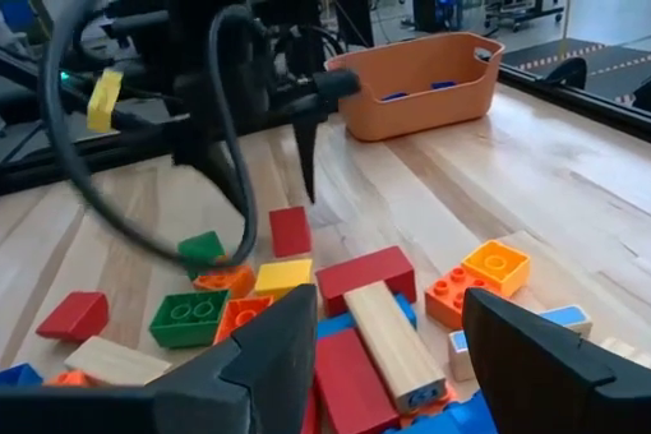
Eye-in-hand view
If a line-scan sensor read this frame column by column starting from the right edge, which would it capture first, the blue block @ column 21, row 375 or the orange studded block @ column 446, row 292?
A: the orange studded block
B: the blue block
A
To make space for a caption beside the blue block @ column 21, row 375, away from the orange studded block @ column 446, row 292, should the image be padded on the right or left edge?
A: left
B: right
A
If the green block @ column 188, row 317 were nudged toward the picture's centre line, which way would it travel, left or right?
A: right
B: left
A
